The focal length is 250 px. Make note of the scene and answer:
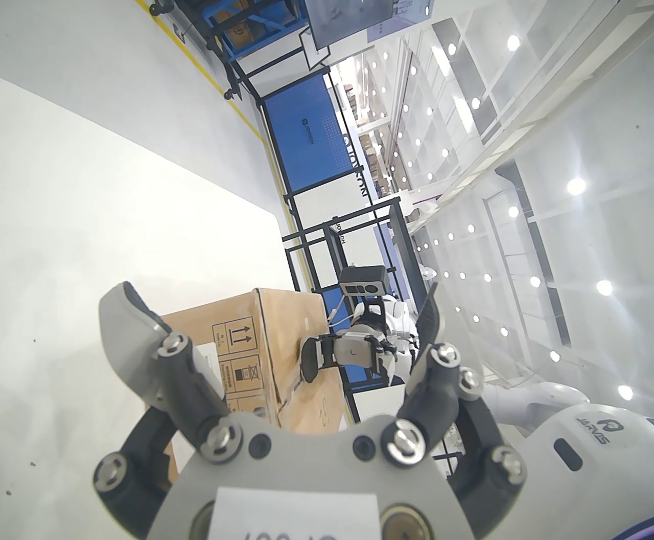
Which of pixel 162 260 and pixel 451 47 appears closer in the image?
pixel 162 260

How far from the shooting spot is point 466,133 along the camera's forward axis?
4.746 m

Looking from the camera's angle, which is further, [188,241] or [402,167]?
[402,167]

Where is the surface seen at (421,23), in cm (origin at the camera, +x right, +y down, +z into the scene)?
(134.3, -308.1, 276.3)

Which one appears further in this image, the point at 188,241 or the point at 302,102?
the point at 302,102

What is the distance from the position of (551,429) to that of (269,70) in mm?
3986

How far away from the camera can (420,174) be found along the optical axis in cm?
552.8

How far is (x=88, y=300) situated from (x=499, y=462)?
0.327m

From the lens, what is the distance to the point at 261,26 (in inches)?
93.82

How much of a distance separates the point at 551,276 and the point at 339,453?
641.6 cm

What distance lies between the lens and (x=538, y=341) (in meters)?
4.762

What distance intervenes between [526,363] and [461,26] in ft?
20.602

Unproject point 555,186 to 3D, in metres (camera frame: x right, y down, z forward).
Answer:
(4.281, -1.541, 4.023)

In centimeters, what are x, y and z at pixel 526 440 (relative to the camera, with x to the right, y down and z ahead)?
(41.4, 32.0, 43.5)

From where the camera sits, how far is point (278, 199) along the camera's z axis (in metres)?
3.276

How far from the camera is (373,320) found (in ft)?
1.279

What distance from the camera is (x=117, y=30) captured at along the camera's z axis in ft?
3.953

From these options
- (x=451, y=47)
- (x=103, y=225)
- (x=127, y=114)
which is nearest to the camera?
(x=103, y=225)

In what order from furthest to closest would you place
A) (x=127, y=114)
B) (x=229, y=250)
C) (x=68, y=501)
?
(x=127, y=114) > (x=229, y=250) > (x=68, y=501)

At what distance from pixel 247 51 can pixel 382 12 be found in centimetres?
145.9

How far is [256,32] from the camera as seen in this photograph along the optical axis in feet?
7.987

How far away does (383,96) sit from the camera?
4.995 m

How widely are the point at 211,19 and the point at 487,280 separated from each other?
6145 mm
